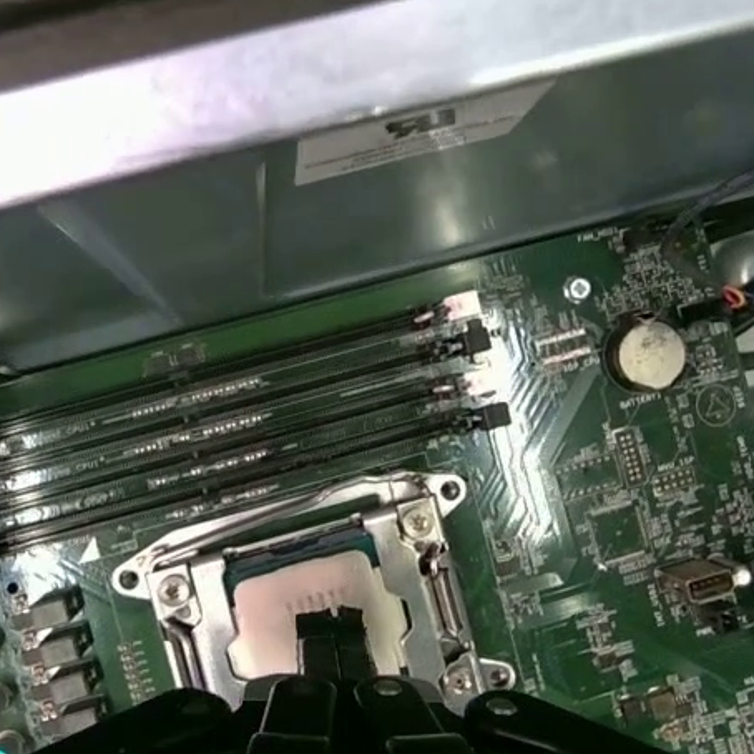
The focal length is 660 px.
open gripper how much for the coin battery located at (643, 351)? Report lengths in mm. 23 mm
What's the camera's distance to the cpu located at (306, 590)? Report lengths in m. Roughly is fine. 0.18 m
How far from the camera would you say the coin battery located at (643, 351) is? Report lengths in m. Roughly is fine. 0.19 m
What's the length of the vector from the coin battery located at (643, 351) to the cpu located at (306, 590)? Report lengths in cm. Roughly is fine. 12 cm
